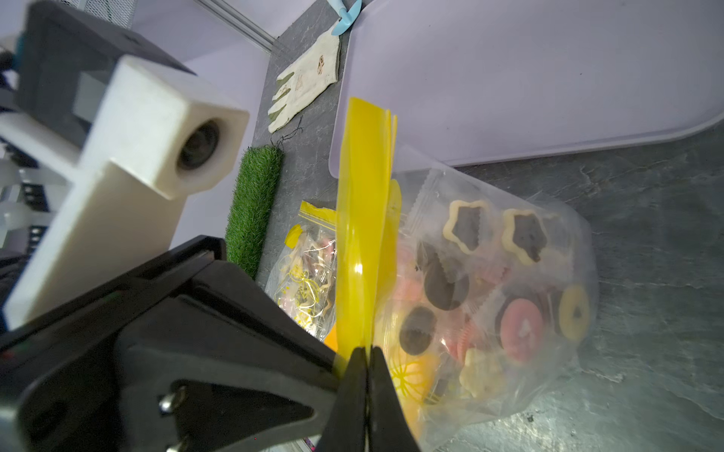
the spot at x=514, y=68 minus the spot at x=646, y=284 depth: 3.1in
spatial distance the spot at x=633, y=49 to the spot at x=316, y=132: 16.0in
distance from camera to the spot at x=633, y=49: 7.1in
camera-to-spot at x=255, y=173 distance: 21.6in
